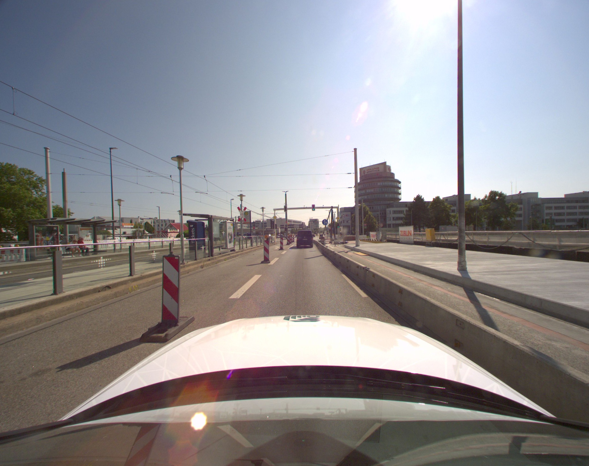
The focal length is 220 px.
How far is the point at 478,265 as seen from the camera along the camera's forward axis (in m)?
8.12

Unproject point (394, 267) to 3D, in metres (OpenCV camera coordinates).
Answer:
(4.37, 1.59, 10.04)

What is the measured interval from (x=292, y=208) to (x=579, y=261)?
31912mm

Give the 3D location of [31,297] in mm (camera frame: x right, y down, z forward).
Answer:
(-5294, 1295, 4375)

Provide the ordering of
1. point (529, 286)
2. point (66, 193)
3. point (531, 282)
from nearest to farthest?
point (529, 286)
point (531, 282)
point (66, 193)

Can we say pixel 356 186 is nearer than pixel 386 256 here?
No

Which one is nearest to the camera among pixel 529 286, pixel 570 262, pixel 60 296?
pixel 60 296

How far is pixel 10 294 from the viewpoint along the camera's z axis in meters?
4.64

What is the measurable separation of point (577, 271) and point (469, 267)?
2.51 meters

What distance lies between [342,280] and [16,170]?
76.3m

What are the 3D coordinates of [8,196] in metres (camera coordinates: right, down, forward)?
(-59.48, -7.10, 45.16)

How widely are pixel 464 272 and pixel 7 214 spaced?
7313 centimetres

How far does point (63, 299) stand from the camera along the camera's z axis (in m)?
4.54

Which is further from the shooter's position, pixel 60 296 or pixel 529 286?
pixel 529 286

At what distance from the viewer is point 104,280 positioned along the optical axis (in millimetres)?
6016

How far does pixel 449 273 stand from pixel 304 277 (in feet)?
15.3

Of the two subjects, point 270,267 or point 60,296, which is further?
point 270,267

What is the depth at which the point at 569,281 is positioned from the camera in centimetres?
540

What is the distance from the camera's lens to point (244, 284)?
21.8 feet

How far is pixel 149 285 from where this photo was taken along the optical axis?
259 inches

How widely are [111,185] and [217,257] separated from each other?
23576 mm

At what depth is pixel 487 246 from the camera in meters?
12.8

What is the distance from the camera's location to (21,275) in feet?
26.4
